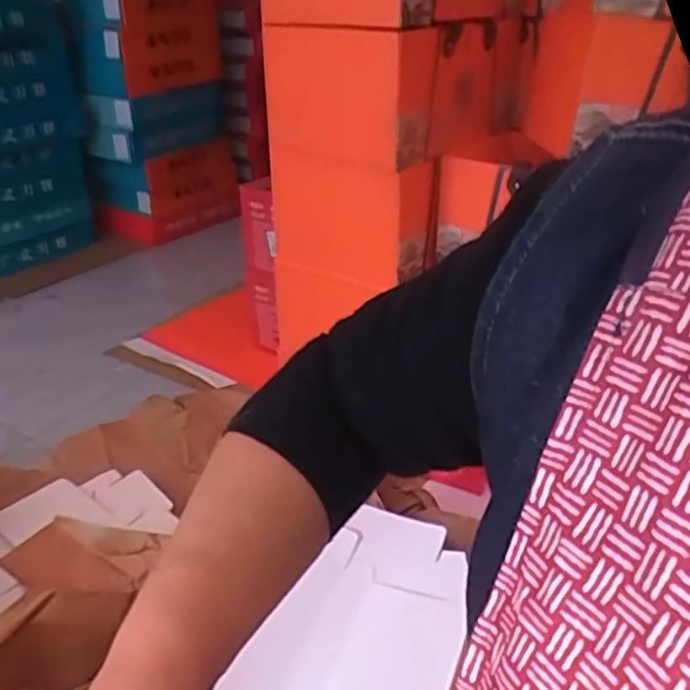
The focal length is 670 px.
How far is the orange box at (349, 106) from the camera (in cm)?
94.1
